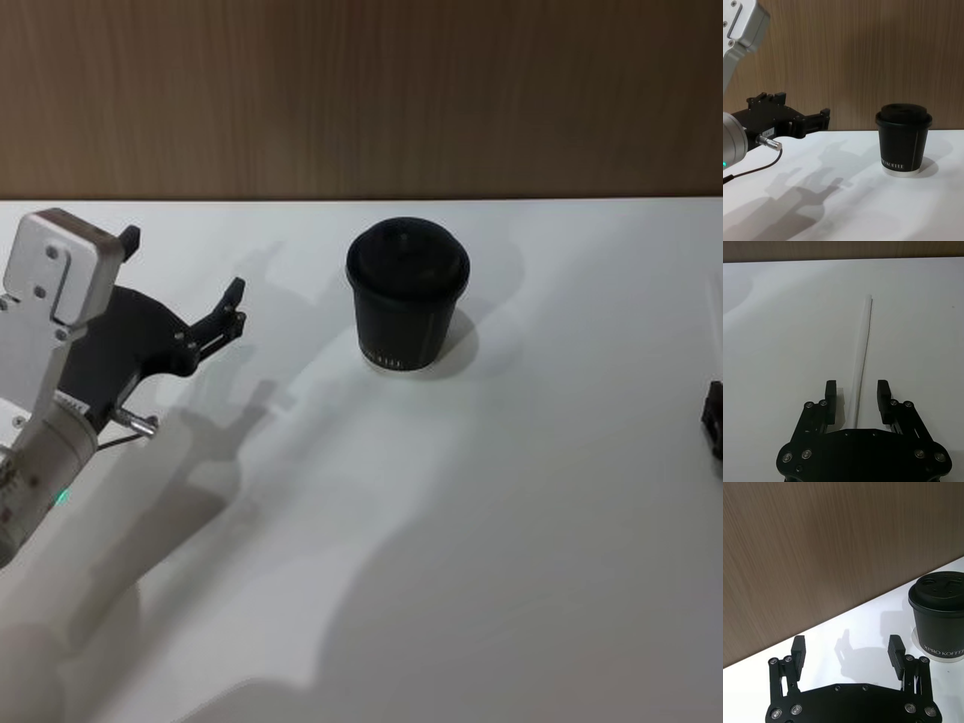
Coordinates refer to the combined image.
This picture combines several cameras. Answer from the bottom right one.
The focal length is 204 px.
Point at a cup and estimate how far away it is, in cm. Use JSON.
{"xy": [947, 623], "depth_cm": 22.7}
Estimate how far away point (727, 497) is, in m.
0.274
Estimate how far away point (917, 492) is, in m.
0.410
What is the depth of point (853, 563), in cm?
40.4
